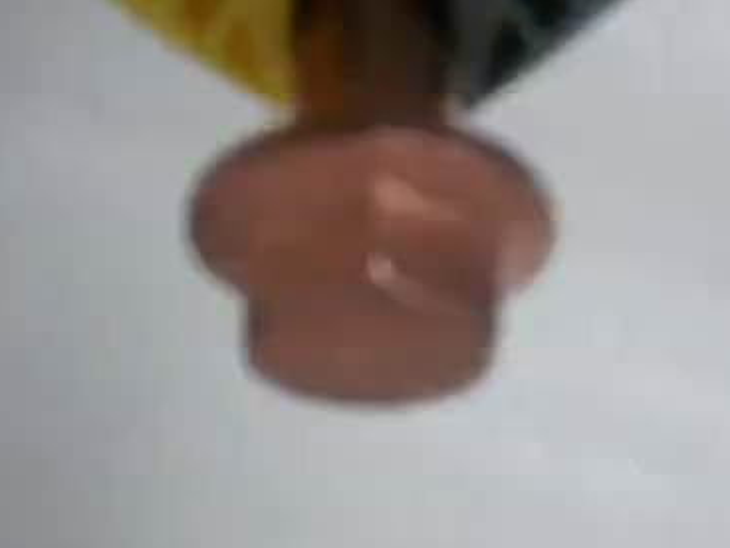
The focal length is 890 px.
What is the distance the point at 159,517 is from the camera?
0.264m

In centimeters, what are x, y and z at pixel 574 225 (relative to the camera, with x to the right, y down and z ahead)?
(6.3, -1.5, 26.5)

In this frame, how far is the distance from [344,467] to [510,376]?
0.055 metres

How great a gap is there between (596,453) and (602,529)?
2.1 cm

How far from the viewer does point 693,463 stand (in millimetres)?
251

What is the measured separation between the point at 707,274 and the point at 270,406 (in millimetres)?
134

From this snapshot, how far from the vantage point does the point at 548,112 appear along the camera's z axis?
27.0cm

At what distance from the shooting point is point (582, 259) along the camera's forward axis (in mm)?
263

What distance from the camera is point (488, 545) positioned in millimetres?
253

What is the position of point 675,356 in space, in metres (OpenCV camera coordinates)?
(0.090, 0.024, 0.256)

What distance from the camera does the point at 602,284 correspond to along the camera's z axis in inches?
10.30

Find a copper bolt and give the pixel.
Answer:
[369,255]

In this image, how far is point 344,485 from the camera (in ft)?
0.854

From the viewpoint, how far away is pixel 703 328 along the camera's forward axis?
0.841ft
